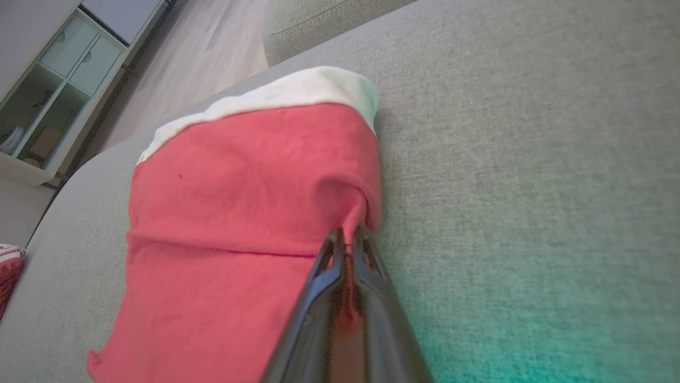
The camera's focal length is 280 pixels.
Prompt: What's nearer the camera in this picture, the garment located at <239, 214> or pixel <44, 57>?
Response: garment located at <239, 214>

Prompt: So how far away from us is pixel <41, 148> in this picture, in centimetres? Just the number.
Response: 162.7

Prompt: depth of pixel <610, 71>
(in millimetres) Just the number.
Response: 102

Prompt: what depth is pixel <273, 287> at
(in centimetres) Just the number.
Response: 9.5

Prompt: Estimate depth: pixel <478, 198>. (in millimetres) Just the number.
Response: 101

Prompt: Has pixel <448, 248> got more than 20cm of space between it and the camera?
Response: No

